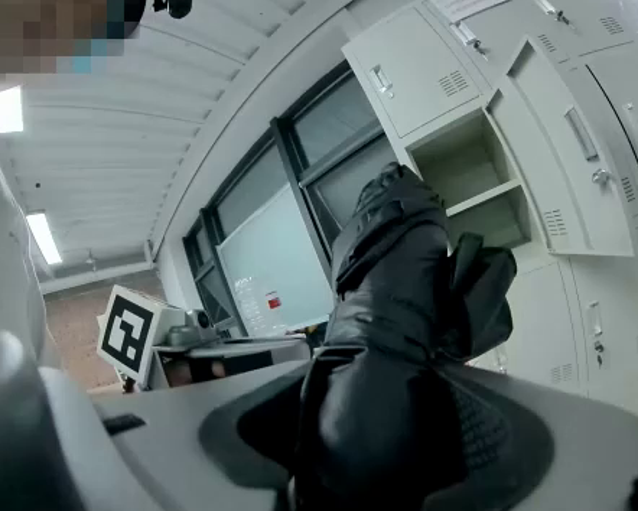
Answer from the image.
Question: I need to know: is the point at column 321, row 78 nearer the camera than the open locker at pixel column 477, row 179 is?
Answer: No.

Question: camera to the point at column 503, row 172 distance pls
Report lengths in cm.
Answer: 56

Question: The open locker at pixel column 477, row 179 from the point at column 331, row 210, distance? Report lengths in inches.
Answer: 46

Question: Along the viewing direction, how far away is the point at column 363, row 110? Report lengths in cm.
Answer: 147

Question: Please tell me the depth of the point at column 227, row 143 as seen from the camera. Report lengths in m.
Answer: 2.10

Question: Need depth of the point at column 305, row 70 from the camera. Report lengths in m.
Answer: 1.47

